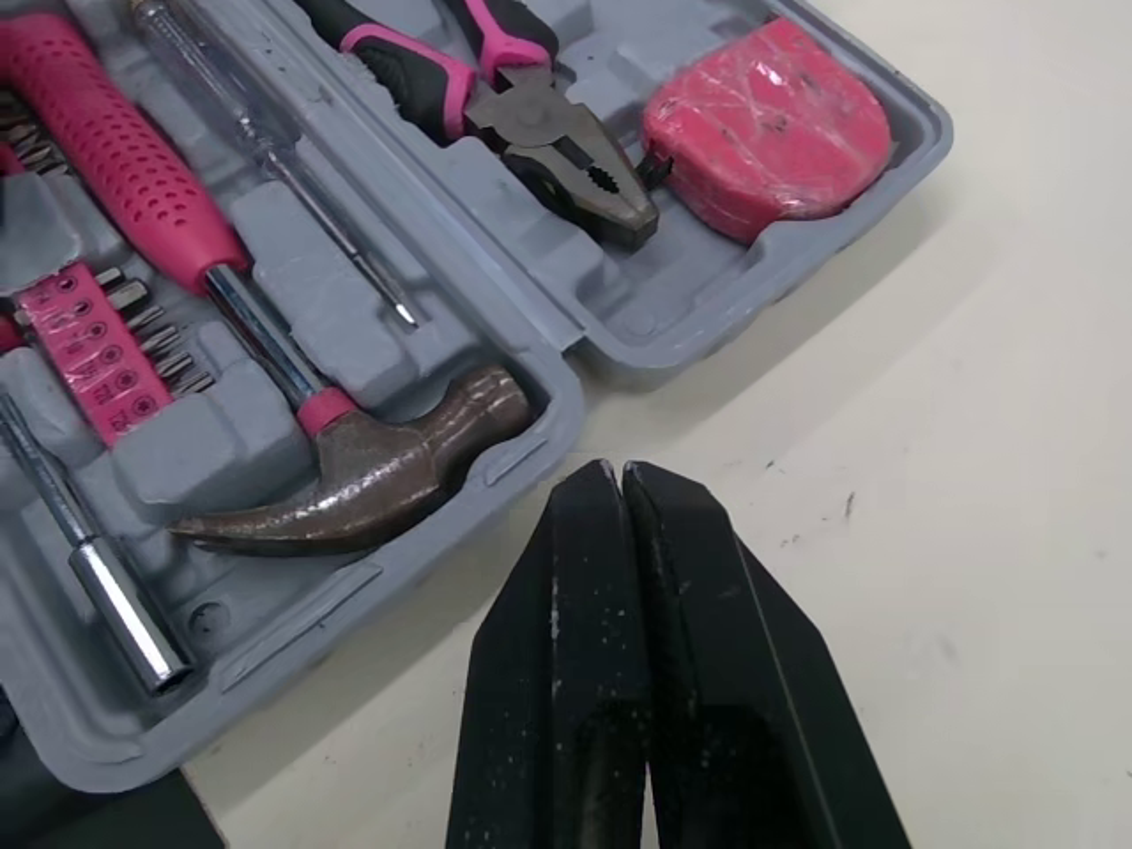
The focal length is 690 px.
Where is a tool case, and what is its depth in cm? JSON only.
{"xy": [517, 290], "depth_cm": 15.6}
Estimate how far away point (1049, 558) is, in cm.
16.2
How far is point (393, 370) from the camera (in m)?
0.15
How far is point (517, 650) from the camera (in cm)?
6.4
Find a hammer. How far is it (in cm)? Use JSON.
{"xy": [386, 476], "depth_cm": 13.9}
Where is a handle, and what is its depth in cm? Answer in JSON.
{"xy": [160, 204], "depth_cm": 16.1}
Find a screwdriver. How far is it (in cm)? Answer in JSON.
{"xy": [260, 137], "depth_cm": 17.6}
